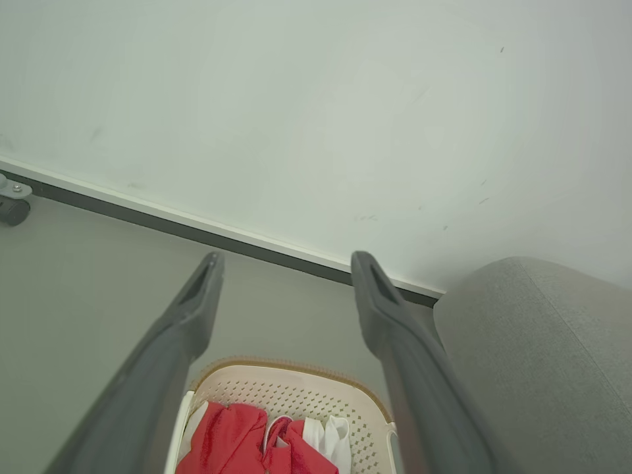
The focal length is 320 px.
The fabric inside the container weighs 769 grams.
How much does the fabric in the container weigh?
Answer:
It weighs 769 grams.
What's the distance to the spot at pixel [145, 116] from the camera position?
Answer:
548 mm
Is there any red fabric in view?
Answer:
Yes, there is
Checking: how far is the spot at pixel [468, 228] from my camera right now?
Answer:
772 mm
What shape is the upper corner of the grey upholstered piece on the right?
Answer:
Rounded
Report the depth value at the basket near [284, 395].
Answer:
471 mm
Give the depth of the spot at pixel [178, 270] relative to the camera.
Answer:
633 mm
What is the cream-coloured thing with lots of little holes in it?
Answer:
A laundry-style basket
